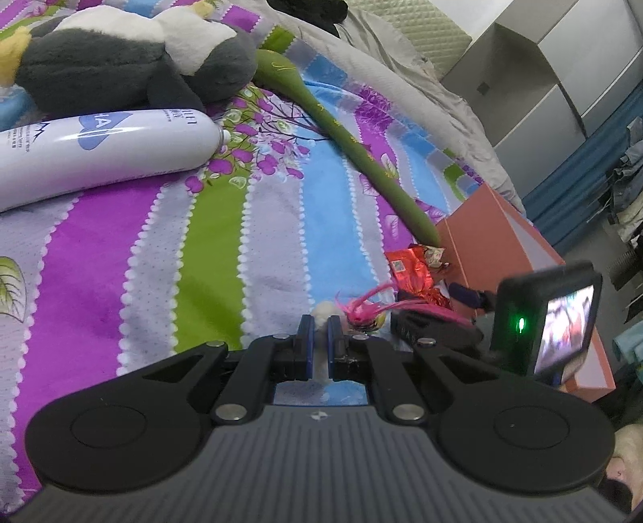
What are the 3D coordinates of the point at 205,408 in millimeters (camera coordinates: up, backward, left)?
(-41, -68, 30)

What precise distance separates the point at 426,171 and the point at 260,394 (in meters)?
0.60

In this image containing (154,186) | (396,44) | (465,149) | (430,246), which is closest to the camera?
(154,186)

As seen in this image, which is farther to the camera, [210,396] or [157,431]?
[210,396]

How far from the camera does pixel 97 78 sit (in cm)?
16.6

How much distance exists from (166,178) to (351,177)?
242 millimetres

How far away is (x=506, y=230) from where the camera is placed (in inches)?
12.70

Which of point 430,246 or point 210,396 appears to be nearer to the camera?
point 210,396

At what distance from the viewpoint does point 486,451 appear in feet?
0.14

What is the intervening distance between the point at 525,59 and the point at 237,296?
8.020ft

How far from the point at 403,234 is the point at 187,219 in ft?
0.93

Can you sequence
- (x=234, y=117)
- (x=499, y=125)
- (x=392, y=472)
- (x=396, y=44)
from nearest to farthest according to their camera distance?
(x=392, y=472) < (x=234, y=117) < (x=396, y=44) < (x=499, y=125)

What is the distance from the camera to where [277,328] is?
8.40 inches

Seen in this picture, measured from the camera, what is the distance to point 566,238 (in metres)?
1.77

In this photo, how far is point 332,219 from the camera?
32.8cm

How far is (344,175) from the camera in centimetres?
39.9

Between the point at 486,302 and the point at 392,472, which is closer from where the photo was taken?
the point at 392,472

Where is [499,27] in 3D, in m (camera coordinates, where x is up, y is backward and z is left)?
(1.576, -1.370, -1.247)

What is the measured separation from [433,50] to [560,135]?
1.16m

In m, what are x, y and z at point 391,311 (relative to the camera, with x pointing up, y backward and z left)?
(-0.054, -0.273, -0.066)

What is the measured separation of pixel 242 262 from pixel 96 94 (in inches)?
7.96

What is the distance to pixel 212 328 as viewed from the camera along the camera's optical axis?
18.6cm

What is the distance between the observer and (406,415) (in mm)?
57
